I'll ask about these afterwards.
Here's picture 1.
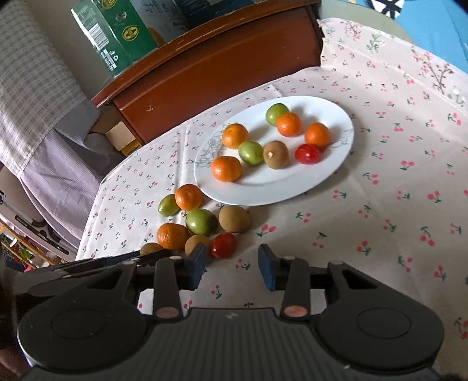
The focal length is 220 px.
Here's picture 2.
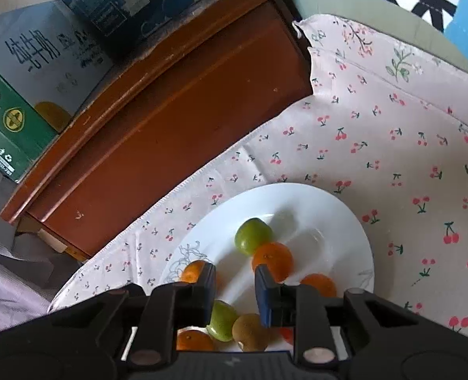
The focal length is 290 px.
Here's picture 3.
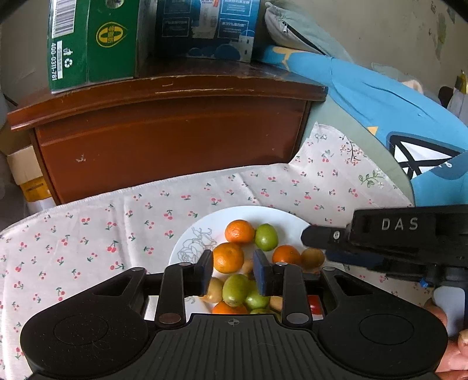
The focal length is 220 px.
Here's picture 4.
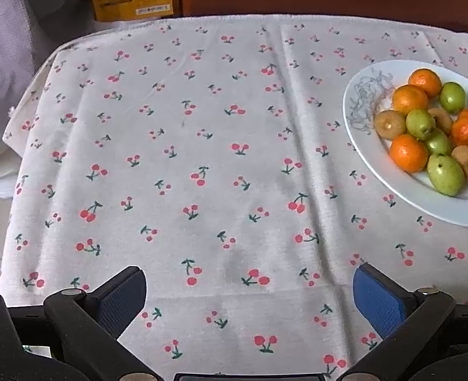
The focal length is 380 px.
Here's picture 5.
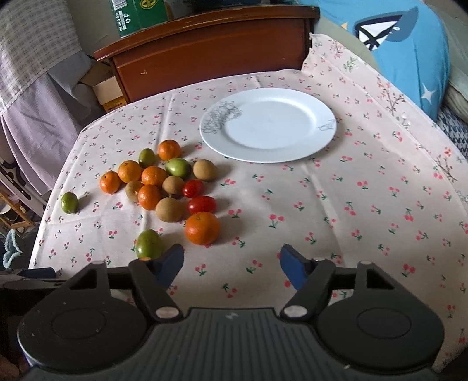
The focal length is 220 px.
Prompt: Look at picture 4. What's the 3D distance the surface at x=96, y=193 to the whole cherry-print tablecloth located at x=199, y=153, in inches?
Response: Approximately 3.5 inches.

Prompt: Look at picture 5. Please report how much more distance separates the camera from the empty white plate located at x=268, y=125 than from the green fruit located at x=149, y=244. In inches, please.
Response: Approximately 4.6 inches.

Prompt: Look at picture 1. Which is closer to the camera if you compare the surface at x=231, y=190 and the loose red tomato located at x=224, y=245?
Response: The loose red tomato located at x=224, y=245.

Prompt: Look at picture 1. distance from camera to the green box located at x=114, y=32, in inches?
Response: Approximately 10.5 inches.

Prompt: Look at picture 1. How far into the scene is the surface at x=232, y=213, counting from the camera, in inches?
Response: Approximately 7.8 inches.

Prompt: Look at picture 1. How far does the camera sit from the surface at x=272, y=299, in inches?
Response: Approximately 5.9 inches.

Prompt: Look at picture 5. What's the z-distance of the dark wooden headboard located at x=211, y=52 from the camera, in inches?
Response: Approximately 15.6 inches.

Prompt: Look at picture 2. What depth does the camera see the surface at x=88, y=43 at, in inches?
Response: Approximately 17.8 inches.

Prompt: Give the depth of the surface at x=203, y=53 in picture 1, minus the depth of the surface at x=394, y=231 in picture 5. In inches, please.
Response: 6.1 inches.

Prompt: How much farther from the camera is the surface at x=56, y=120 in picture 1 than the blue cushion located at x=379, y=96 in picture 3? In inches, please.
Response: 8.1 inches.

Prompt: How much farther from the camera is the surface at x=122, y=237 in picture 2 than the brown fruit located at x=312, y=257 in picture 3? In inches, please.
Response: 6.7 inches.

